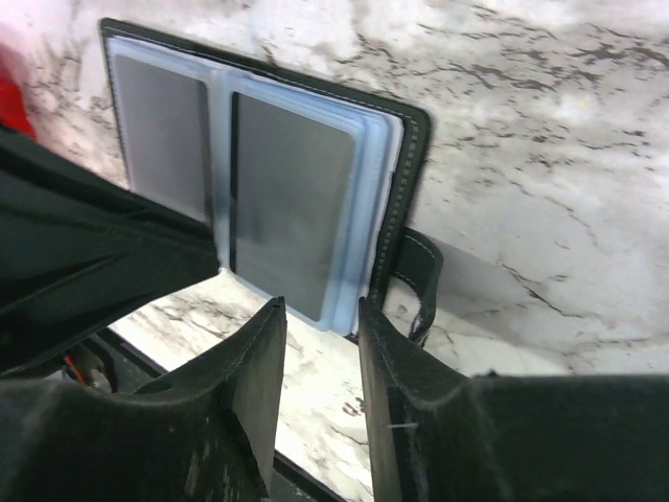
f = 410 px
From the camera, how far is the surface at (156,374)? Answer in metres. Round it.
~0.34 metres
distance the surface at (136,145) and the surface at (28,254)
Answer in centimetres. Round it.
~9 centimetres
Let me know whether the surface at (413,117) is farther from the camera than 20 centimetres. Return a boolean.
false
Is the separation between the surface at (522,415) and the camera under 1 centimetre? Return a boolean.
false
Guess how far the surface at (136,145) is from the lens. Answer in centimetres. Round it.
~20 centimetres
